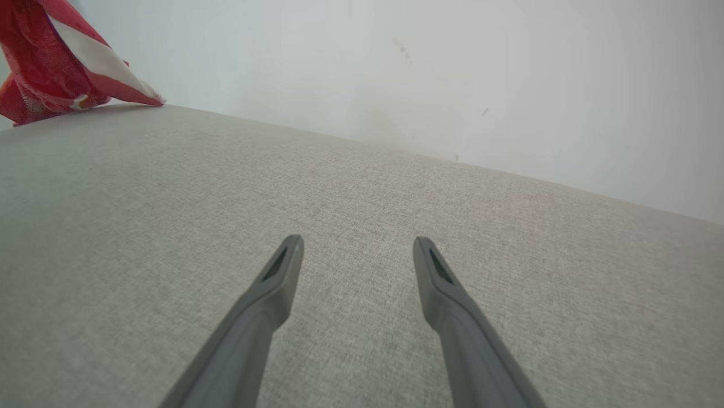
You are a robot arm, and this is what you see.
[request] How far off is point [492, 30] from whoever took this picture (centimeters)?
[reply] Approx. 40cm
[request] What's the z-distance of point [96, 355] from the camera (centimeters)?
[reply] Approx. 10cm
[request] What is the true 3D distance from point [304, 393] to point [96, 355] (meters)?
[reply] Approx. 0.08m
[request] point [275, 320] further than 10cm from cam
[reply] Nope
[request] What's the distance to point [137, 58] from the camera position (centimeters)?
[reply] Approx. 82cm
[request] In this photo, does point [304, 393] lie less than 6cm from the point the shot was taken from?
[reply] Nope
